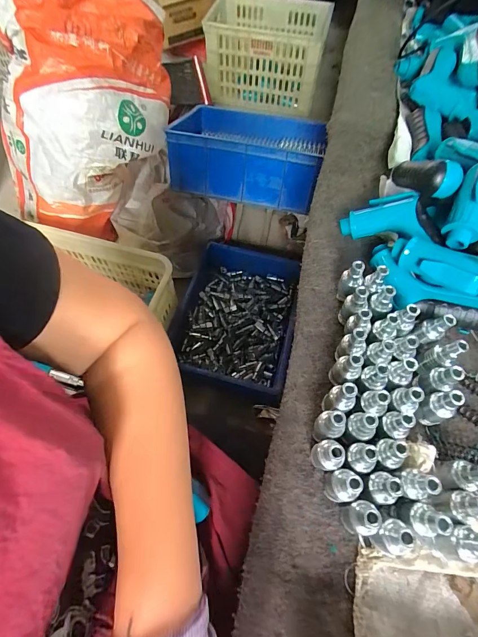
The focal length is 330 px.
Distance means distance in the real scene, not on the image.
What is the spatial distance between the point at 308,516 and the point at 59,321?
0.234 meters

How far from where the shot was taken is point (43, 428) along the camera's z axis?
17.2cm

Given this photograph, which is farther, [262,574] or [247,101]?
[247,101]

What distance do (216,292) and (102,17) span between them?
621mm

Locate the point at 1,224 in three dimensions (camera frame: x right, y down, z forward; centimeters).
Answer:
(-14.1, -5.6, 19.7)

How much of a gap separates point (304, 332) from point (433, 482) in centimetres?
16.7

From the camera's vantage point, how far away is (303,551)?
25.0cm

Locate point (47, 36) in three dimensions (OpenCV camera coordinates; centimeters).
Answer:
(-35.2, -51.7, 60.8)

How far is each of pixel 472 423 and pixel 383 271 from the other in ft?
0.520

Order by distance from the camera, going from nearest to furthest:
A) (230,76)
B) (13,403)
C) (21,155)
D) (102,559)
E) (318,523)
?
1. (13,403)
2. (102,559)
3. (318,523)
4. (21,155)
5. (230,76)

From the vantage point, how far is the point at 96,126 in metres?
0.708

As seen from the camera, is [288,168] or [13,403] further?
[288,168]

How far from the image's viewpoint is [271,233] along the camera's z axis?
3.730 ft

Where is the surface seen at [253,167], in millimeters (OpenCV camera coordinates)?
(33, -347, 760)

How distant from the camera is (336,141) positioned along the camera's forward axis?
0.490 meters

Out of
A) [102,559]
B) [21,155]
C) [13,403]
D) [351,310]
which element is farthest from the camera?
[21,155]

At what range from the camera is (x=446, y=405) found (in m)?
0.271

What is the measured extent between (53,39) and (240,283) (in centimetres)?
64.4

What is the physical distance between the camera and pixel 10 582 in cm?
15.4

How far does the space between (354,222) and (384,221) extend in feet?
0.103

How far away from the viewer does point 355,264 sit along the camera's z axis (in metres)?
0.322

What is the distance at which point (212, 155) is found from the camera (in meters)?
0.752

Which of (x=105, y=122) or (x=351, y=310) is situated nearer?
(x=351, y=310)
